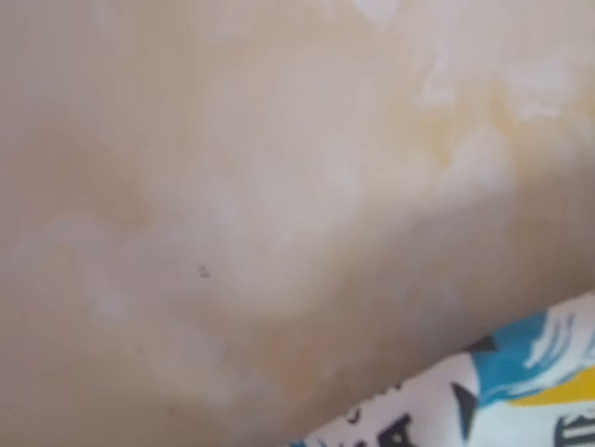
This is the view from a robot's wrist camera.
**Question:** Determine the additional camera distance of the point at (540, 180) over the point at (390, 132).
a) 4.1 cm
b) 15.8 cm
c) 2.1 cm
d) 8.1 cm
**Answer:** c)

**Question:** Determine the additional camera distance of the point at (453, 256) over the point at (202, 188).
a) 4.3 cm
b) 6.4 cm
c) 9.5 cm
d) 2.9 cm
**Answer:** d)

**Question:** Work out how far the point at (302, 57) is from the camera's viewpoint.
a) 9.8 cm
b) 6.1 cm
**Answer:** a)

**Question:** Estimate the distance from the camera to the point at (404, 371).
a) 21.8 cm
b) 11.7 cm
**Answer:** b)

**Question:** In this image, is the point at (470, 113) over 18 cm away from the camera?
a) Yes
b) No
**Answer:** b)

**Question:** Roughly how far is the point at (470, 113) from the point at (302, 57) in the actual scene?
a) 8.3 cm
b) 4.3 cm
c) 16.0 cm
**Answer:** b)

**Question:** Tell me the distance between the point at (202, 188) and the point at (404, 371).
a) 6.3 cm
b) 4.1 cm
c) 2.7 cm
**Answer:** a)

